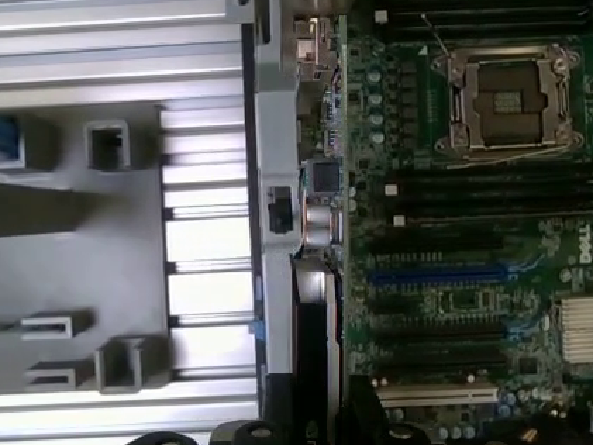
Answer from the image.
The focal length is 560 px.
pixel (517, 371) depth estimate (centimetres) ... 39
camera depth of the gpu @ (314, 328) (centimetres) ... 16
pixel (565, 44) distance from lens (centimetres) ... 38
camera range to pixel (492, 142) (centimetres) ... 38
